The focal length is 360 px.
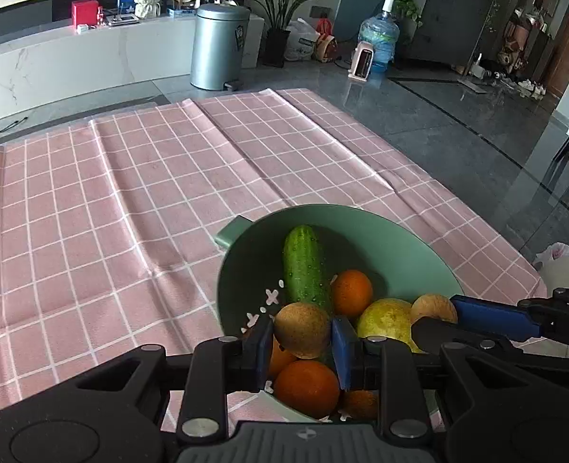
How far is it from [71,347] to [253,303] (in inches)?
6.50

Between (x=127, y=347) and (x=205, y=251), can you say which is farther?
(x=205, y=251)

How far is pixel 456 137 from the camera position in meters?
1.76

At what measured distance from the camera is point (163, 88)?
153.3 centimetres

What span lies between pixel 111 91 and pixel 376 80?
163.6 centimetres

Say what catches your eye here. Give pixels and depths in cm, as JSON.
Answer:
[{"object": "pink checked tablecloth", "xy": [66, 217], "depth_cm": 34.8}, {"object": "cucumber", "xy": [302, 266], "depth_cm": 27.6}, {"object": "small round brown fruit", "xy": [302, 329], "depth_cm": 14.2}, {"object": "green bowl", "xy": [380, 236], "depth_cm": 31.7}, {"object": "yellow-green fruit", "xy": [384, 319], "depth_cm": 26.1}]

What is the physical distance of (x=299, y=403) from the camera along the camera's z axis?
20.2 centimetres

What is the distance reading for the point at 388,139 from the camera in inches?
60.17

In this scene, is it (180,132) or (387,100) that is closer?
(180,132)

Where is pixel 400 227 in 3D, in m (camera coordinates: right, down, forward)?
(0.103, -0.004, 0.306)

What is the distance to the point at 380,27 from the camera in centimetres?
206.1

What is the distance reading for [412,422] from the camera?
0.192 feet

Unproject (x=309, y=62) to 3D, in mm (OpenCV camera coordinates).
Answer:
(155, -1109, 2146)

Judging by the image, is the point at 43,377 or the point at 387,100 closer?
the point at 43,377

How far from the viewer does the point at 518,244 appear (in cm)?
117.7

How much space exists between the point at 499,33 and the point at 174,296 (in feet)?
15.38

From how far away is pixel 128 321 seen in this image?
27.9 centimetres

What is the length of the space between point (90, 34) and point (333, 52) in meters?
1.59
